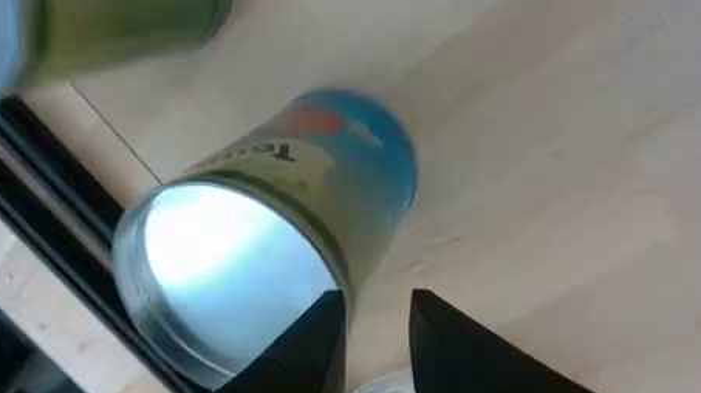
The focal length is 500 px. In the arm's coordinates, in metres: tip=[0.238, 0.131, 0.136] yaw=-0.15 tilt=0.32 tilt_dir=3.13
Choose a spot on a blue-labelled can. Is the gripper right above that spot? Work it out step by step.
Blue-labelled can: at (277, 217)
Where the gripper would land: (444, 154)
Offset right in the picture ≈ -0.026 m
Offset up in the picture ≈ 0.014 m (as if seen from straight overhead; perspective puts the point's pixel below the landing spot)
Picture right, in the arm's axes = (cos(yaw), sin(yaw)) = (cos(-0.15), sin(-0.15)) = (0.989, -0.149)
Picture up, in the arm's axes = (-sin(yaw), cos(yaw)) = (0.149, 0.989)
Move = offset right × picture right + offset up × picture up = -0.026 × (0.989, -0.149) + 0.014 × (0.149, 0.989) = (-0.024, 0.018) m
New position = tip + move = (0.238, 0.131) + (-0.024, 0.018) = (0.214, 0.149) m
Distance to move = √((-0.024)² + 0.018²) = 0.030 m
Lined up (within 0.02 m)? 0.030 ≥ 0.02, so no
